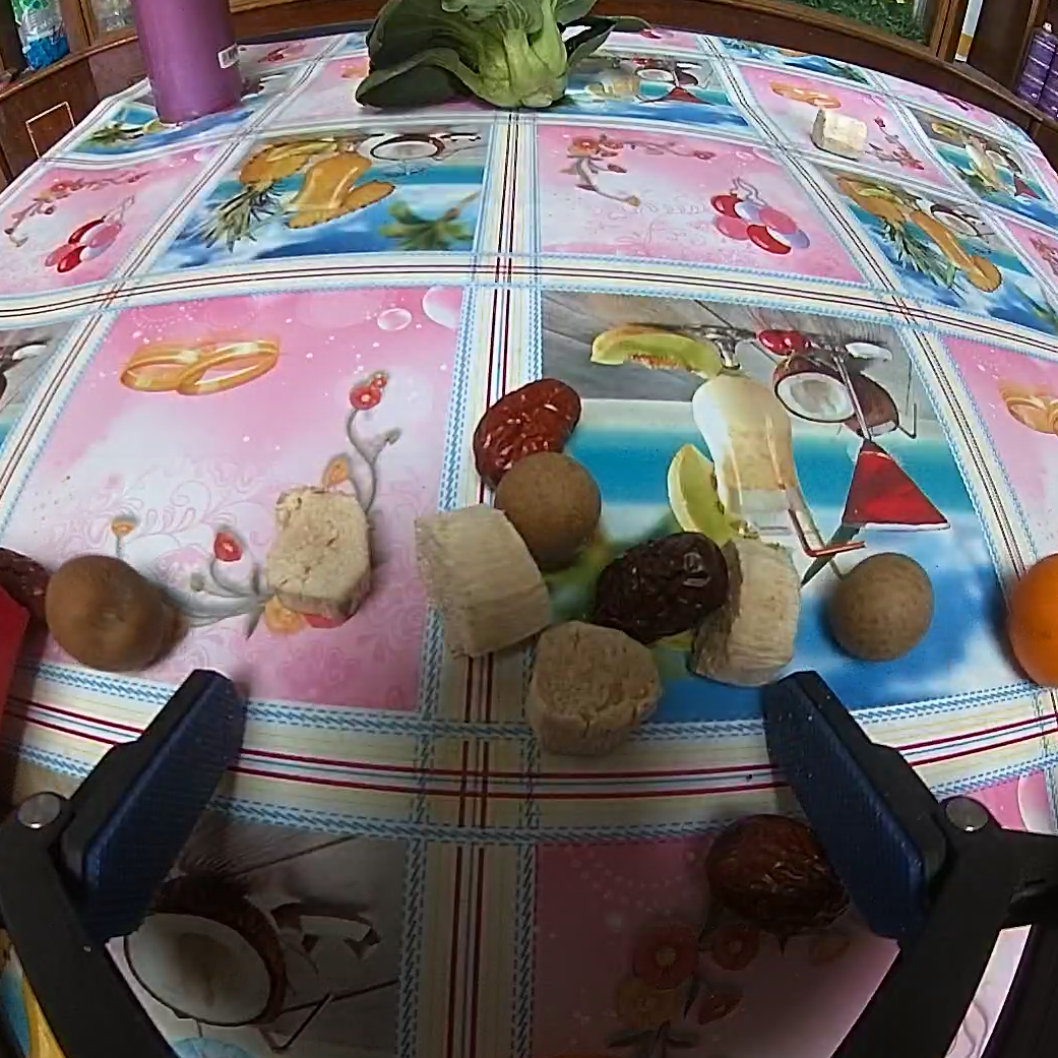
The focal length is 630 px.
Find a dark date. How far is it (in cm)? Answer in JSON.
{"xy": [661, 572], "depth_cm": 10.5}
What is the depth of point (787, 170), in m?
0.25
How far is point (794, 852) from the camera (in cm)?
8.6
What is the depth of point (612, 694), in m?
0.10
